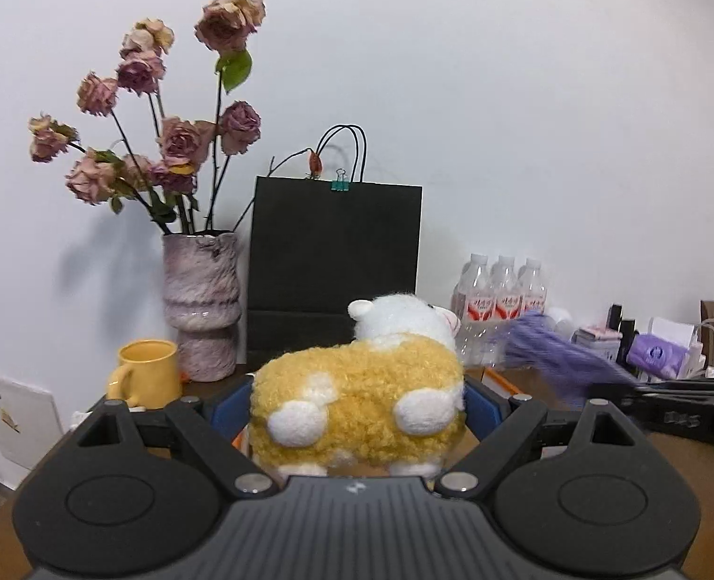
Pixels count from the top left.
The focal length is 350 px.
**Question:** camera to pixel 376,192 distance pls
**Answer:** 50.7 centimetres

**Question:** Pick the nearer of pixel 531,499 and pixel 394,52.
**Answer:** pixel 531,499

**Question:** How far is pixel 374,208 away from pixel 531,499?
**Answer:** 48.6 centimetres

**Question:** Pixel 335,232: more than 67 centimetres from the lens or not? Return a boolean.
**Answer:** false

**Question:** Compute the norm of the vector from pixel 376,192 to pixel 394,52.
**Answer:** 31.4 centimetres

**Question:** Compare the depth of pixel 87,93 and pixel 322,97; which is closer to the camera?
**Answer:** pixel 87,93

